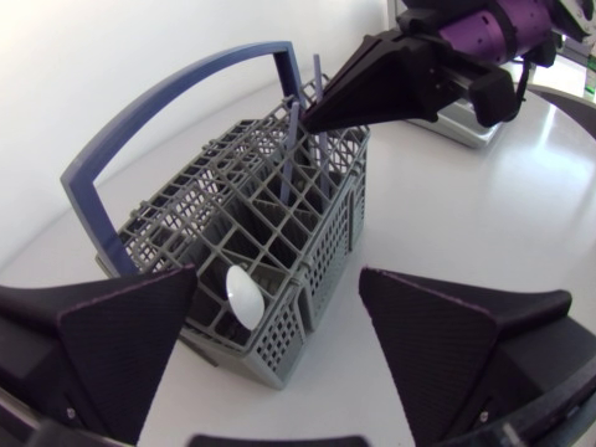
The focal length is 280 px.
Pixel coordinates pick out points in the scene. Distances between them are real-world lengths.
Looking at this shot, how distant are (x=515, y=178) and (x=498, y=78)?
0.370 metres

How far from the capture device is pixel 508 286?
23.3cm

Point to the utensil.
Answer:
(291, 148)

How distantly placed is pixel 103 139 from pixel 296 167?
133 mm

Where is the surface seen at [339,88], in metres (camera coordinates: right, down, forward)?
(0.026, -0.080, 0.154)

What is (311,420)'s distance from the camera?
18.6 centimetres

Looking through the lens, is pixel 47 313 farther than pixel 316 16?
No

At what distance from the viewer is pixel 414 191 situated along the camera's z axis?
0.352m

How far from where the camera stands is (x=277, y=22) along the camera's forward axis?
0.663 m

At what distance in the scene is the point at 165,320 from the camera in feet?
0.255

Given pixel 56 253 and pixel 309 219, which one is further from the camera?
pixel 56 253

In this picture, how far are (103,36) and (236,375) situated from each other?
60.5 cm

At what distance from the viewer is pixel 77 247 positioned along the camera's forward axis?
1.173ft

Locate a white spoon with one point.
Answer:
[242, 296]

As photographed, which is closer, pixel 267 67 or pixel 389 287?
pixel 389 287

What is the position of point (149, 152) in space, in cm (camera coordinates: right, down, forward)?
(-32.9, -15.6, 54.9)

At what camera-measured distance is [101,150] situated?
96 mm

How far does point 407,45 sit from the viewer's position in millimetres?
124

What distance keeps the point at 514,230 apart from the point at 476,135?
17.6cm
